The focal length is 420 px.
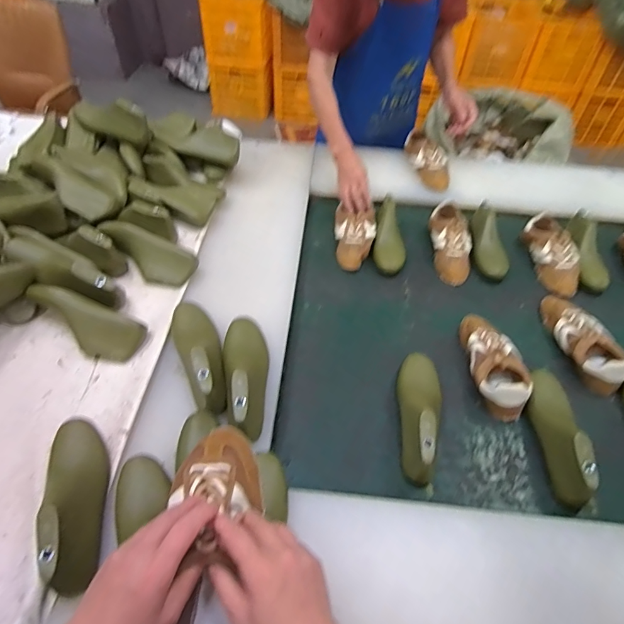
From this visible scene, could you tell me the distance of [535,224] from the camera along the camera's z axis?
110.9cm

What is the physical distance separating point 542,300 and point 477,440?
16.50 inches

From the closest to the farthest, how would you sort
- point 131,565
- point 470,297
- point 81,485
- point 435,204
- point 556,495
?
1. point 131,565
2. point 81,485
3. point 556,495
4. point 470,297
5. point 435,204

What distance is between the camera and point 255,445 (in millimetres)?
689

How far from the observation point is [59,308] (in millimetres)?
832

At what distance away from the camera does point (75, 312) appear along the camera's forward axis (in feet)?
2.691

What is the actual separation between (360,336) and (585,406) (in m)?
0.456

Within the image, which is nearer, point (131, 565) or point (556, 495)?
point (131, 565)

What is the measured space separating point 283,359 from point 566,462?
0.519 m

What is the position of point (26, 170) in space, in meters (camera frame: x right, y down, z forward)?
(-0.697, -0.344, 1.034)

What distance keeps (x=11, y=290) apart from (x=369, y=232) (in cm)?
78.4

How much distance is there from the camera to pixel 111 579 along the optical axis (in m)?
0.321

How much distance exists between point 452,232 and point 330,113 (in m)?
0.447

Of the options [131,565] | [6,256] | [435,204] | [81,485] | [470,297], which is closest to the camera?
[131,565]

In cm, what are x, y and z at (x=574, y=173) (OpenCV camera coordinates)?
(86.9, -45.7, 140.3)

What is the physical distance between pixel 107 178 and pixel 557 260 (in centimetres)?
111.9

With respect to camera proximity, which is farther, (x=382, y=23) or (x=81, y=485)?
(x=382, y=23)

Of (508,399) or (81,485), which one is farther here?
(508,399)

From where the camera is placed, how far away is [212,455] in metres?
0.463

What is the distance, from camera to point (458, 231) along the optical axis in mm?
1071

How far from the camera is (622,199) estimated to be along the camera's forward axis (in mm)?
1250

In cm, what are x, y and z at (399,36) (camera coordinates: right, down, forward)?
(23.8, -74.7, 115.2)

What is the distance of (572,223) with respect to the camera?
111.7 cm
